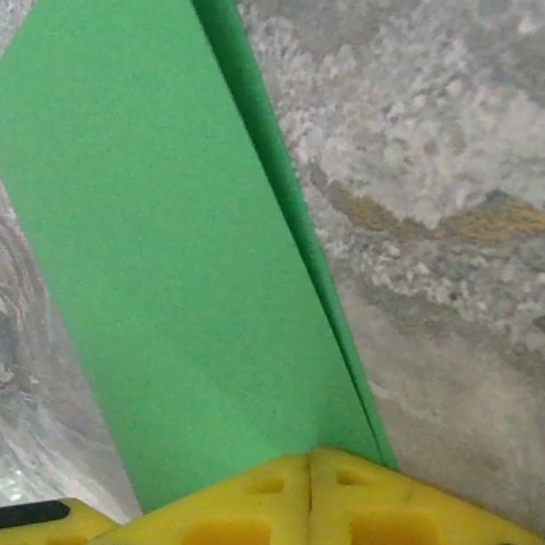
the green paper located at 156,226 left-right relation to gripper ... left
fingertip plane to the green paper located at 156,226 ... 37 millimeters
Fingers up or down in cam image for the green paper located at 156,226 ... up
